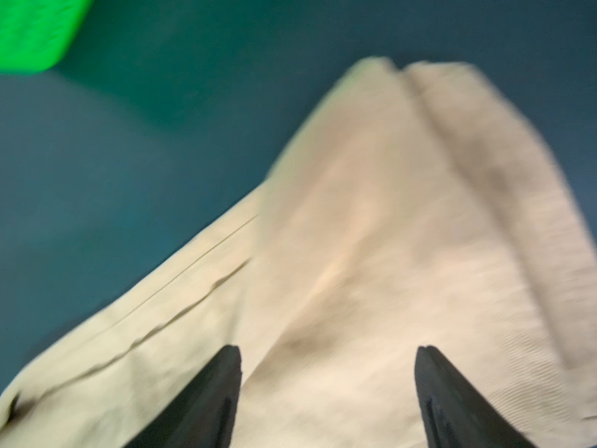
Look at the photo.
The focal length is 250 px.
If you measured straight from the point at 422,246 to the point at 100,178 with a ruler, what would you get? ~243 mm
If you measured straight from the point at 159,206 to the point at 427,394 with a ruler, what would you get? ~199 mm
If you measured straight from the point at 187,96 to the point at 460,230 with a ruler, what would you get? ~188 mm
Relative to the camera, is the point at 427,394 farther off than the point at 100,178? no
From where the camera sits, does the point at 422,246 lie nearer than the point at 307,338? yes
